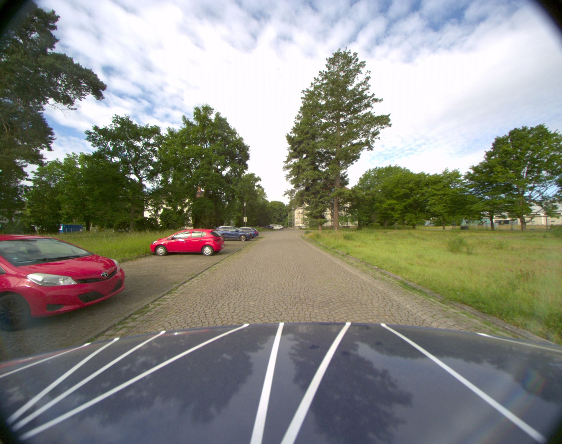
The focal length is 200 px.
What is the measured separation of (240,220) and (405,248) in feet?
236

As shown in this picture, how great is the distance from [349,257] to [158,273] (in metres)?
8.30

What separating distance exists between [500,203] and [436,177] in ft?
33.3

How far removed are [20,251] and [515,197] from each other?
35152 millimetres

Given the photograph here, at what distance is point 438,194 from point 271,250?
31.7 meters

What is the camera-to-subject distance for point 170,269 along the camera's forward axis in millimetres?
8240

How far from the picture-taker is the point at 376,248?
11984 millimetres

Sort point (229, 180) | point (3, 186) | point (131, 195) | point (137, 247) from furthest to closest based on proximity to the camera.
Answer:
1. point (229, 180)
2. point (131, 195)
3. point (3, 186)
4. point (137, 247)

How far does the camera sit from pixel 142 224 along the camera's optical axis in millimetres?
37429

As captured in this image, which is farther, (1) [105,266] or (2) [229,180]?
(2) [229,180]

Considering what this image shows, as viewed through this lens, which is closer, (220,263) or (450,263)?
(450,263)

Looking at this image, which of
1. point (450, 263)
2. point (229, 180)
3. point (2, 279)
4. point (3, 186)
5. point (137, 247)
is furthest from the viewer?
point (229, 180)

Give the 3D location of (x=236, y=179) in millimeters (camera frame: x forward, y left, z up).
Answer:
(40613, 9384, 9177)

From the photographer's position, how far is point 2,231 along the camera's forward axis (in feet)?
104

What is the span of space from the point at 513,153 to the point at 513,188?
5207mm

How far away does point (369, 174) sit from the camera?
5650 centimetres

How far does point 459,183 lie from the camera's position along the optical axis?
3036 cm

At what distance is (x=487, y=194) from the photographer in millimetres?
22470

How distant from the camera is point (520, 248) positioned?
36.2ft

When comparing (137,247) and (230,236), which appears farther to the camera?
(230,236)

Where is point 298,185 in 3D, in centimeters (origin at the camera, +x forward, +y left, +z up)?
(3507, -300, 685)

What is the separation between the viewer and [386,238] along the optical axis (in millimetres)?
18978

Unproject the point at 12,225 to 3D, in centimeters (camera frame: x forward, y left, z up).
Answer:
(3248, 4434, -26)
